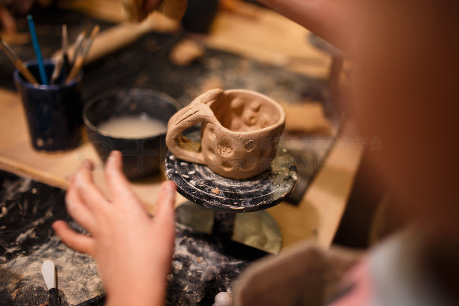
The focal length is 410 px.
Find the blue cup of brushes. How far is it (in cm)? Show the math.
Location: (51, 109)
Edges: (34, 60), (65, 150)
Apparent size = √((65 - 34)² + (150 - 60)²) = 95 px
Actual size ≈ 11.5 cm
Depth = focal length · actual size / apparent size = 410 · 11.5 / 95 = 49.6 cm
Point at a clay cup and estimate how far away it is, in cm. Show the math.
Location: (229, 132)
Edges: (166, 135), (283, 129)
Apparent size = √((283 - 166)² + (135 - 129)²) = 117 px
Actual size ≈ 11.1 cm
Depth = focal length · actual size / apparent size = 410 · 11.1 / 117 = 38.9 cm
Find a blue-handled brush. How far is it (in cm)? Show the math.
Location: (37, 50)
Edges: (29, 15), (45, 84)
Apparent size = √((45 - 29)² + (84 - 15)²) = 71 px
Actual size ≈ 8.2 cm
Depth = focal length · actual size / apparent size = 410 · 8.2 / 71 = 47.4 cm
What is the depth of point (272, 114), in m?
0.41
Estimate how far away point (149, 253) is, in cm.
28.5
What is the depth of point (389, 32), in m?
0.20
